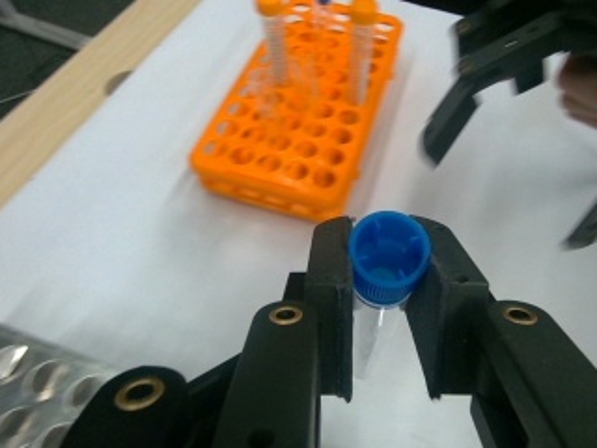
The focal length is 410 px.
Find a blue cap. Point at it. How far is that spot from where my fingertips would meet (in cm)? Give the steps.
Where the fingertips would meet: at (376, 251), depth: about 11.4 cm
Blue cap: at (388, 239), depth: about 9.6 cm
Ahead = object depth - fingertip depth = 9.6 - 11.4 = -1.8 cm
Right of the fingertips: about 0.2 cm
Down from the fingertips: about -0.4 cm
Total distance = sqrt(ahead^2 + right^2 + down^2) = sqrt((-1.8)^2 + 0.2^2 + (-0.4)^2) = 1.9 cm
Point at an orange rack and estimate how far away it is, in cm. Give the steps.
Position in the image: (278, 148)
Edge pixels: (235, 81), (369, 127)
Apparent size = sqrt((369 - 235)^2 + (127 - 81)^2) = 142 px
Actual size: about 12.5 cm
Depth = focal length * actual size / apparent size = 410 * 12.5 / 142 = 36.1 cm
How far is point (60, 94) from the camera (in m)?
0.431
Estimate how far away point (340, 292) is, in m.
0.075
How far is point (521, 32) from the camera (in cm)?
19.0
